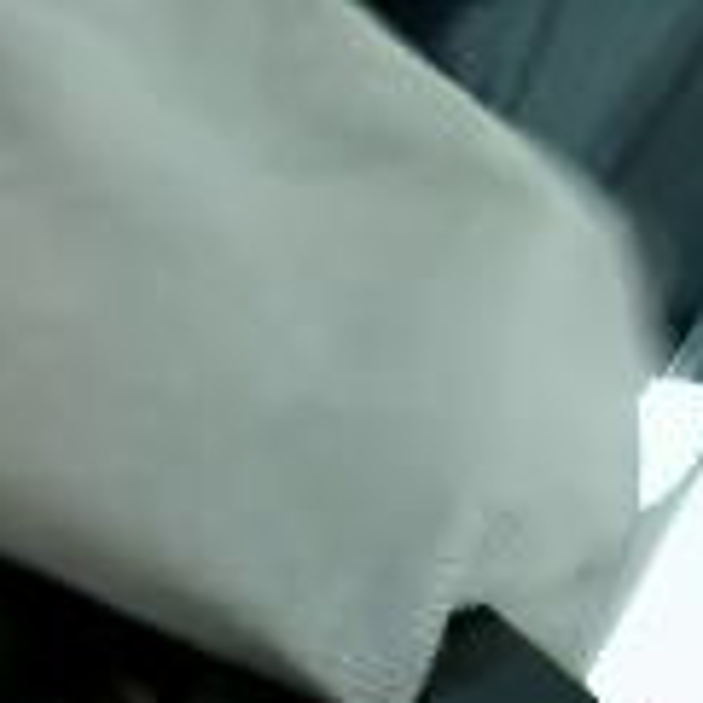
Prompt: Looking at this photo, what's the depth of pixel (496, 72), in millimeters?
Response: That's 457mm.

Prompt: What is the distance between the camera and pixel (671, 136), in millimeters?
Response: About 499mm from the camera.

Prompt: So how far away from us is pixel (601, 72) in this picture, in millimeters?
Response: Approximately 479mm.

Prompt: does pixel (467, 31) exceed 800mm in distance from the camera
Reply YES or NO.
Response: NO

